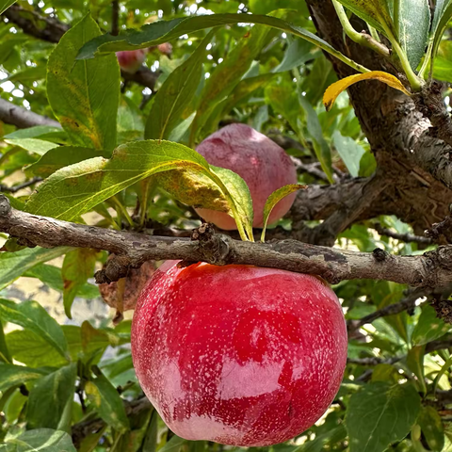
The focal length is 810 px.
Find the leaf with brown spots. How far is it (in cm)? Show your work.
Location: (140, 167)
Edge pixels: (42, 184), (244, 182)
Apparent size = √((244 - 42)² + (184 - 182)²) = 202 px
Physical size ≈ 5.5 cm
Distance from the camera = focal length · physical size / apparent size = 810 · 5.5 / 202 = 22.1 cm
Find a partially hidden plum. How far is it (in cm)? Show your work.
Location: (237, 351)
Edge pixels: (132, 336), (345, 364)
Apparent size = √((345 - 132)² + (364 - 336)²) = 215 px
Physical size ≈ 5.7 cm
Distance from the camera = focal length · physical size / apparent size = 810 · 5.7 / 215 = 21.5 cm
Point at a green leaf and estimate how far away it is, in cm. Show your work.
Location: (196, 25)
Edge pixels: (80, 51), (374, 0)
Apparent size = √((374 - 80)² + (51 - 0)²) = 298 px
Physical size ≈ 9.0 cm
Distance from the camera = focal length · physical size / apparent size = 810 · 9.0 / 298 = 24.5 cm
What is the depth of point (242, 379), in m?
0.211
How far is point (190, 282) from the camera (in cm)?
22.5
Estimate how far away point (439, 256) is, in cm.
22.7
